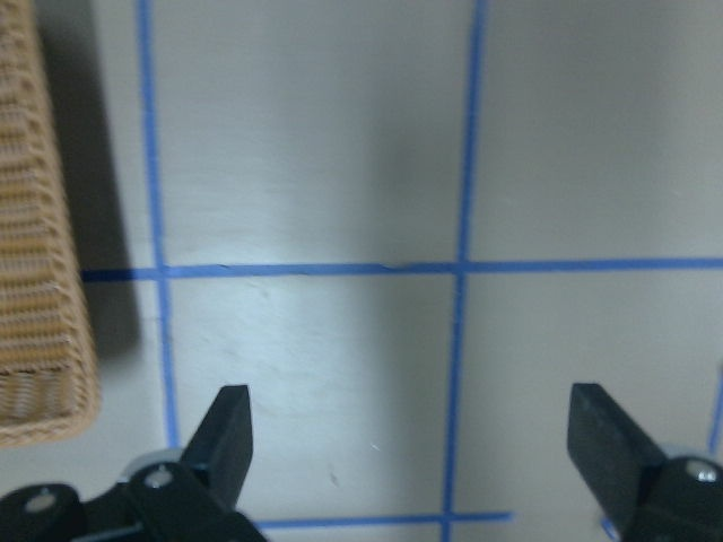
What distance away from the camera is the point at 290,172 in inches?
16.09

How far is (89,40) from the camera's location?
380 millimetres

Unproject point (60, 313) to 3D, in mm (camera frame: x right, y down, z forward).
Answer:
(-243, 35, 413)

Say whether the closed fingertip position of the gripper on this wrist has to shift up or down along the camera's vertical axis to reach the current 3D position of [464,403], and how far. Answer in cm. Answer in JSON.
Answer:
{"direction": "down", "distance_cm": 7.9}

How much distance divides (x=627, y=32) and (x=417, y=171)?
0.612ft

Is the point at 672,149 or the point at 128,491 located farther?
the point at 672,149

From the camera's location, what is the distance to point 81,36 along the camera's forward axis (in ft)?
1.25

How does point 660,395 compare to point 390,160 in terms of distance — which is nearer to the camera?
point 390,160

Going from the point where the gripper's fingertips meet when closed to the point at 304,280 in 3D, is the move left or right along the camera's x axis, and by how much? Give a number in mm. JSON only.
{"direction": "left", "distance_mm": 65}

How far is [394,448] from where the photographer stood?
0.47 m

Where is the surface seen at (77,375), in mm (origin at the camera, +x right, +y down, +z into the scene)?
(-210, 76, 377)

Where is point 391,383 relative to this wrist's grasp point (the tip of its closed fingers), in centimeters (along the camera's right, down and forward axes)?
(0.6, 5.9, 29.5)

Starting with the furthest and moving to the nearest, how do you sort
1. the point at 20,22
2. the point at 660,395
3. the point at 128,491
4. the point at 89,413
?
1. the point at 660,395
2. the point at 89,413
3. the point at 20,22
4. the point at 128,491

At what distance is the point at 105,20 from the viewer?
37.8 cm

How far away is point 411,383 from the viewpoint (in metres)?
0.46

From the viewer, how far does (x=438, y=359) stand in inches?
17.74

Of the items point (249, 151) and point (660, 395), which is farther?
point (660, 395)

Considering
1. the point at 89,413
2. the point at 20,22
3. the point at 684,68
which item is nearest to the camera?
the point at 20,22

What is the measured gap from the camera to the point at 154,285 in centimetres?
42.5

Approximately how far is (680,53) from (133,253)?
1.475 feet

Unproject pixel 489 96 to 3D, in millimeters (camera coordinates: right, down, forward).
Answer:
(90, -131, 402)

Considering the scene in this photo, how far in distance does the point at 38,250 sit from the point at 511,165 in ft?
1.22

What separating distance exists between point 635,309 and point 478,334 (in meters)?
0.14

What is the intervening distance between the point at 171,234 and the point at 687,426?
0.48 metres

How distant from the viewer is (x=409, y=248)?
427 mm

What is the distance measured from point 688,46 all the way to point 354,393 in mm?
380

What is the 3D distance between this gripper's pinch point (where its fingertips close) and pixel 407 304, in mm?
279
